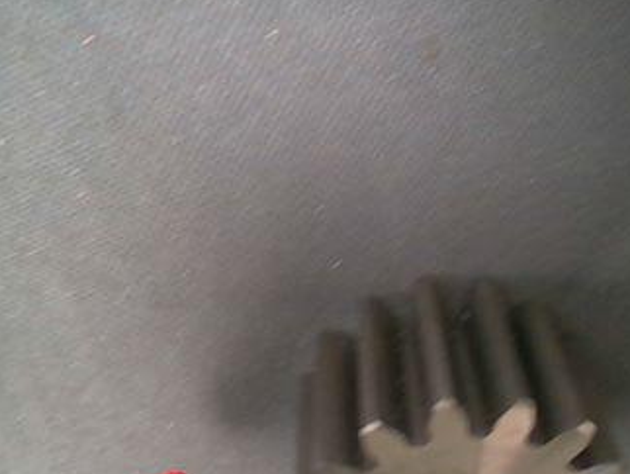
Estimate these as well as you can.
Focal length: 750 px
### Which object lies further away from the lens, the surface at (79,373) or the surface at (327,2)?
The surface at (79,373)

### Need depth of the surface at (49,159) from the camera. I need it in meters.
0.093 m

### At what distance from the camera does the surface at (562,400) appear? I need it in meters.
0.084 m

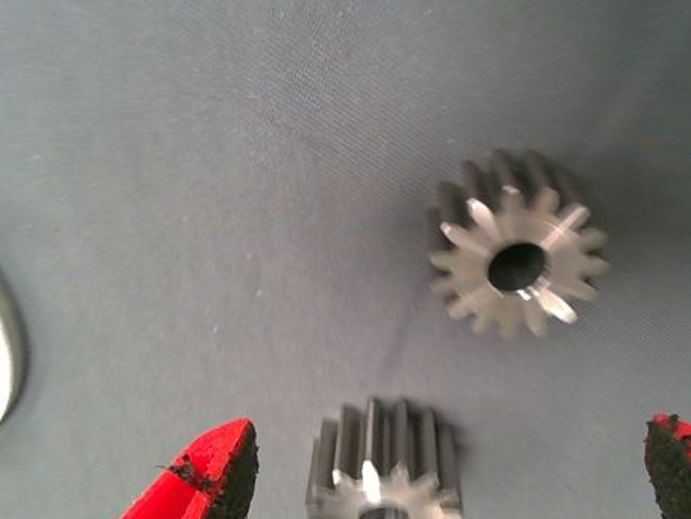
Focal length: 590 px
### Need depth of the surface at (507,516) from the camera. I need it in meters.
0.221 m

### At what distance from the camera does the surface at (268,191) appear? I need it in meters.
0.156 m

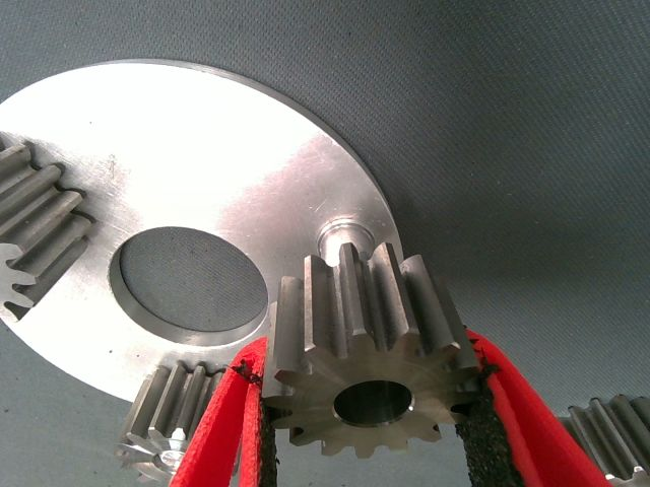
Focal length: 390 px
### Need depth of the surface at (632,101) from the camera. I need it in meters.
0.099 m

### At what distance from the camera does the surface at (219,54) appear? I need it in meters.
0.091 m

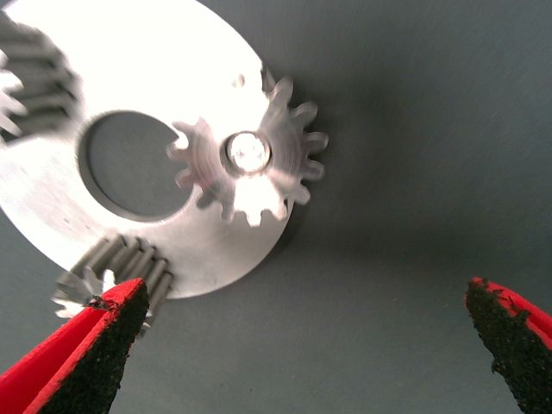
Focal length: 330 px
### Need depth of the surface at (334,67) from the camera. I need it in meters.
0.129 m

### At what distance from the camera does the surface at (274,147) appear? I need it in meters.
0.104 m

